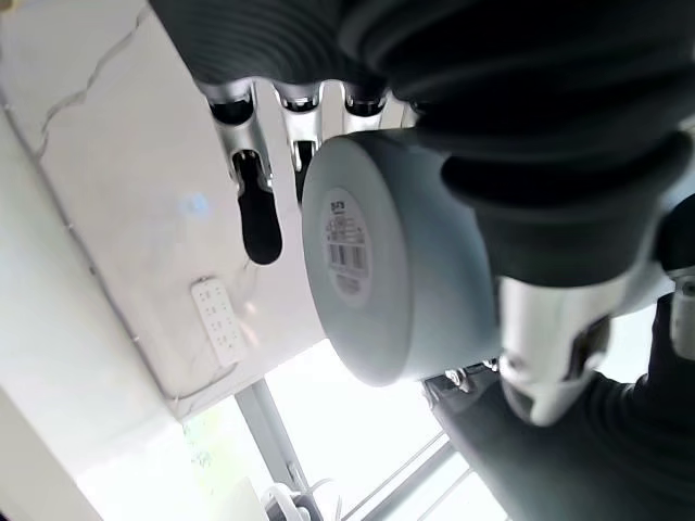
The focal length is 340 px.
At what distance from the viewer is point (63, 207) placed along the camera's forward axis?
58.6 centimetres

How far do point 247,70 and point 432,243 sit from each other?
0.06m

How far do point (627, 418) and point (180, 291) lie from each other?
74.1 cm

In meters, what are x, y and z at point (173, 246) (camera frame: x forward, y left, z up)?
(0.689, 0.365, 0.067)

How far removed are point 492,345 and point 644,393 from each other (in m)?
0.09

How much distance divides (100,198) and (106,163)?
0.06 meters

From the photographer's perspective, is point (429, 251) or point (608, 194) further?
point (429, 251)

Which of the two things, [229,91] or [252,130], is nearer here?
[229,91]

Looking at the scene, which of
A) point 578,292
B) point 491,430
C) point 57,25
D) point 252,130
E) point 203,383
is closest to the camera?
point 578,292

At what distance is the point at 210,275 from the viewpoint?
736 millimetres

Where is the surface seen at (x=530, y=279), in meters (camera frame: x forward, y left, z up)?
(0.070, -0.037, 0.000)

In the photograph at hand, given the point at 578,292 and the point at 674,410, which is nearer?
the point at 578,292

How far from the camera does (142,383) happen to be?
2.186 ft

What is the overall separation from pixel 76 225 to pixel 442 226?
2.409 ft

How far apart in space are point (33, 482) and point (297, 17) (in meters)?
0.26

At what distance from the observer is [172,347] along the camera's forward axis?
2.338 feet

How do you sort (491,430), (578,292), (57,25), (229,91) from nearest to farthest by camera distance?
1. (578,292)
2. (229,91)
3. (491,430)
4. (57,25)

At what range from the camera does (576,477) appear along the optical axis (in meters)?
0.13

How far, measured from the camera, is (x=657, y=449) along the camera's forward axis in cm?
12.0

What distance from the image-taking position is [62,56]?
559mm

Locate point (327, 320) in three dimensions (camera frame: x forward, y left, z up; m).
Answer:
(0.118, 0.009, -0.014)

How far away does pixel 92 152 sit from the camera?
23.58 inches

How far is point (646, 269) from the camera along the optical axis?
0.347 ft
